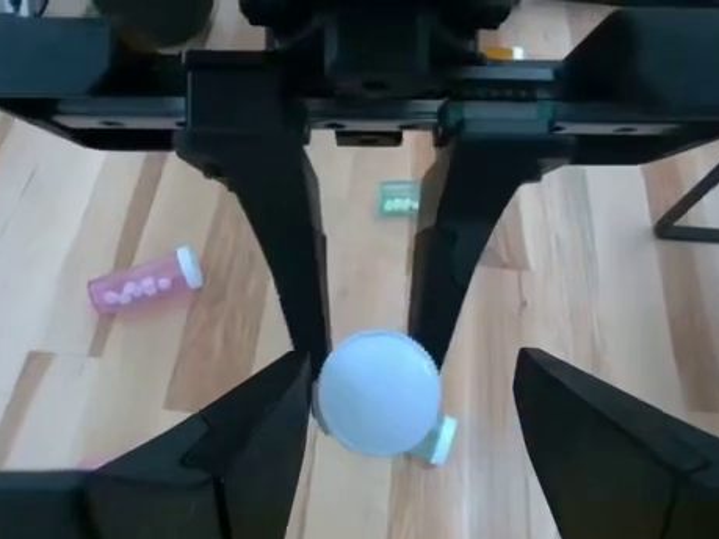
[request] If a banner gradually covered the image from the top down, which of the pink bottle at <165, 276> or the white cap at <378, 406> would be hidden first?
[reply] the pink bottle
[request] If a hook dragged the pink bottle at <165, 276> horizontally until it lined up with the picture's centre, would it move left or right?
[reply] right
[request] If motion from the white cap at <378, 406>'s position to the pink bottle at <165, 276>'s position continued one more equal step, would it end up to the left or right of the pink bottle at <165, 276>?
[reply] left
